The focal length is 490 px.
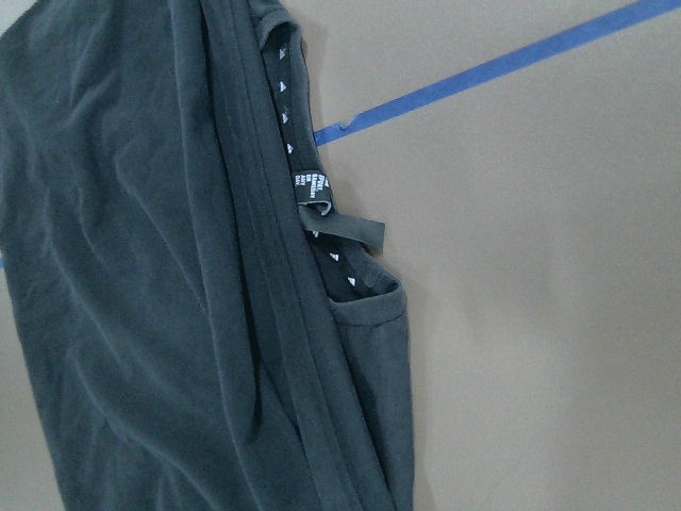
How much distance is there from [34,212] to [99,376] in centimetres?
16.1

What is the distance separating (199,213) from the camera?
320 mm

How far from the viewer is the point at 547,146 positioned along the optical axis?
0.25 meters

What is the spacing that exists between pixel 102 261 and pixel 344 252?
0.723ft

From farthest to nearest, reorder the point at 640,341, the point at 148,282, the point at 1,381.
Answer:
1. the point at 1,381
2. the point at 148,282
3. the point at 640,341

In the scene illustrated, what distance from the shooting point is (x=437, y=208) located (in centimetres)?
27.2

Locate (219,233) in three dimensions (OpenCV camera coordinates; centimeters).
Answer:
(-7.9, -1.3, 31.9)

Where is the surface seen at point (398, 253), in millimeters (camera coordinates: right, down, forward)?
(32, 0, 282)

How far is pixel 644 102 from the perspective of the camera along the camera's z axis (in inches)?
9.04

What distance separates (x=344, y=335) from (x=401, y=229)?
0.07 m

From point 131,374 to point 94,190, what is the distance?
0.15 metres

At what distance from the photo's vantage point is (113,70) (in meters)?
0.39

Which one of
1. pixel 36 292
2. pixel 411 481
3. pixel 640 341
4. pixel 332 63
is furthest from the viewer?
pixel 36 292

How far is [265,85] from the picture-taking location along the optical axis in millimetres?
320

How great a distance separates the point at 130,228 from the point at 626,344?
34.2 cm

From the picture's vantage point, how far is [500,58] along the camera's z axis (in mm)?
258

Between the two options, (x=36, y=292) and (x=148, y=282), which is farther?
(x=36, y=292)

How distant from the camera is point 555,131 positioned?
0.811 feet

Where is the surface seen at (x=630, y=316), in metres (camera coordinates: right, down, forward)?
(0.136, 0.030, 0.232)

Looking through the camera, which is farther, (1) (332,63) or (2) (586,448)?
(1) (332,63)

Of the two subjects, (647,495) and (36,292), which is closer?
(647,495)

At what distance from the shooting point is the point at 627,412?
0.769 ft

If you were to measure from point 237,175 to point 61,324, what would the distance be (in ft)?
0.74
